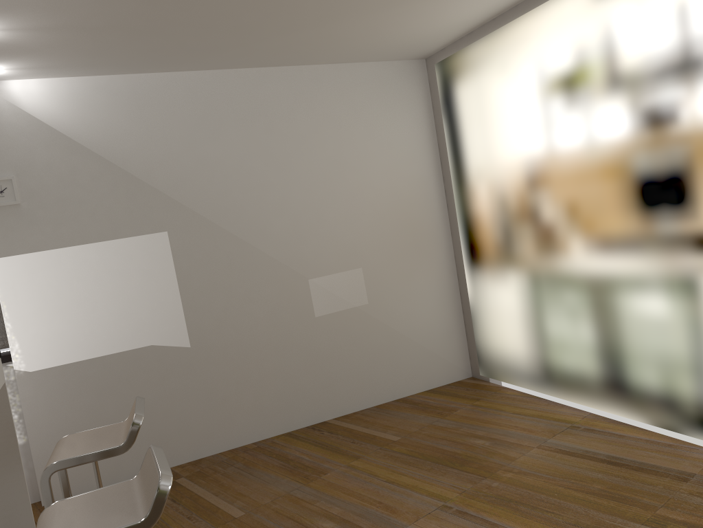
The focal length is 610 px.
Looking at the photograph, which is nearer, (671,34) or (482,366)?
(671,34)

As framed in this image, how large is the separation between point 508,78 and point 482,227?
1145mm

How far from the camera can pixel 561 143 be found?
386cm

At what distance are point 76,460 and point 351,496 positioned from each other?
1522mm

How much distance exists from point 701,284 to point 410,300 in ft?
7.70

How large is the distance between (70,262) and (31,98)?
1.09 metres

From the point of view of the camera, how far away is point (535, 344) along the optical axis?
4.45m

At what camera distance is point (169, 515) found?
3.56 meters

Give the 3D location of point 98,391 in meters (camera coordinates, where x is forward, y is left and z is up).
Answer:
(4.12, 1.71, -0.86)

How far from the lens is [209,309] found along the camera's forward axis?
4417mm

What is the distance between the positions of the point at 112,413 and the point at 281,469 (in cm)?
123

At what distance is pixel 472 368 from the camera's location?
5.31 m

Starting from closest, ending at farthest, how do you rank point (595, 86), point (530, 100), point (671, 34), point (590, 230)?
point (671, 34) < point (595, 86) < point (590, 230) < point (530, 100)

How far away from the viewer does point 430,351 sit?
516 cm

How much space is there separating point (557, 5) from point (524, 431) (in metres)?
2.66

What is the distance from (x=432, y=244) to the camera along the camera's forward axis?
5163 mm

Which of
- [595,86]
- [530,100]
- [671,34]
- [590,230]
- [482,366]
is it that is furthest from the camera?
[482,366]

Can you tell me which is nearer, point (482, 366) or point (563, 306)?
point (563, 306)

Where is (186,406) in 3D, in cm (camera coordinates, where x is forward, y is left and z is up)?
(435, 118, -102)

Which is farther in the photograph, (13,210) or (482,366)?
(482,366)

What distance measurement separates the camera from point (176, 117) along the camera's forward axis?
4317 mm

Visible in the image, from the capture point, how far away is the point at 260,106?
4559 millimetres

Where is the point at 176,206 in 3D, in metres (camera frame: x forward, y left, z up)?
(4.32, 1.24, 0.41)
